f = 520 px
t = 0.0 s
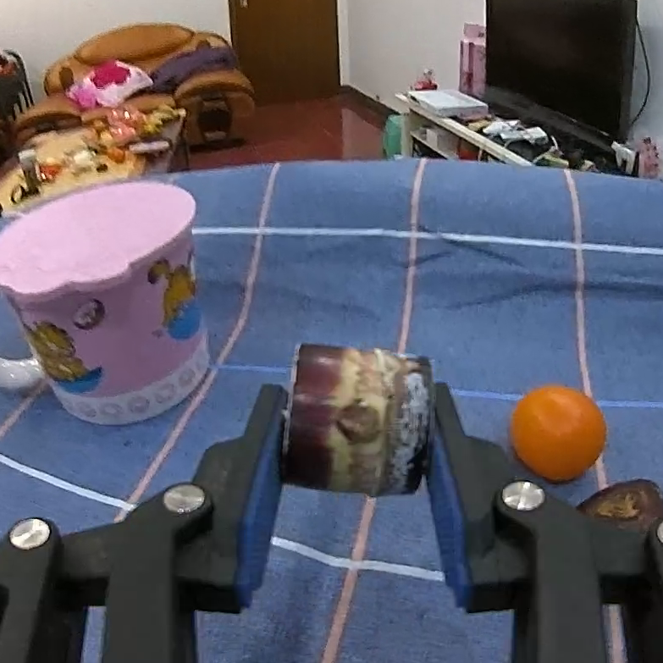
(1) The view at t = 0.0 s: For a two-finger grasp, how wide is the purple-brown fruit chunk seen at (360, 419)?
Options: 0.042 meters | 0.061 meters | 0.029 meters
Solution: 0.029 meters
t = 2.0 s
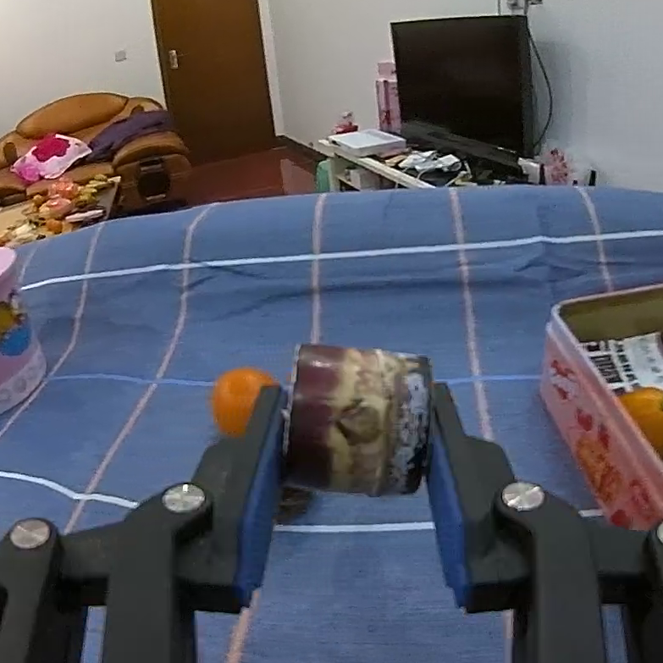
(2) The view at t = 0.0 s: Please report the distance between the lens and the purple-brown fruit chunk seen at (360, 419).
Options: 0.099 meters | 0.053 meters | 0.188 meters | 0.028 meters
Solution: 0.099 meters
